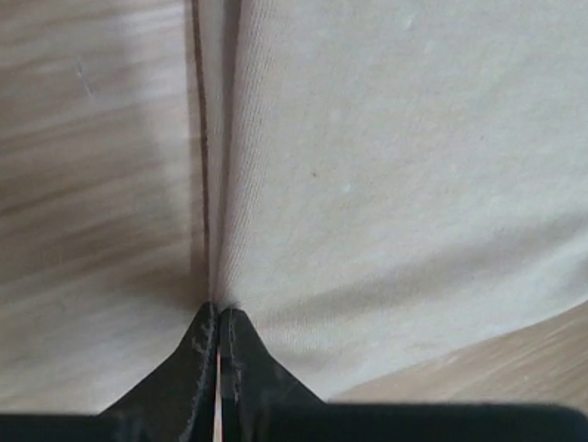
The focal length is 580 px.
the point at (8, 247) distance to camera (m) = 0.116
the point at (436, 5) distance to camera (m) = 0.138
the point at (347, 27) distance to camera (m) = 0.129
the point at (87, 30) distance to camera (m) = 0.106
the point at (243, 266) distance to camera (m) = 0.145
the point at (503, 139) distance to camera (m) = 0.170
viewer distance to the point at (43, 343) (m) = 0.131
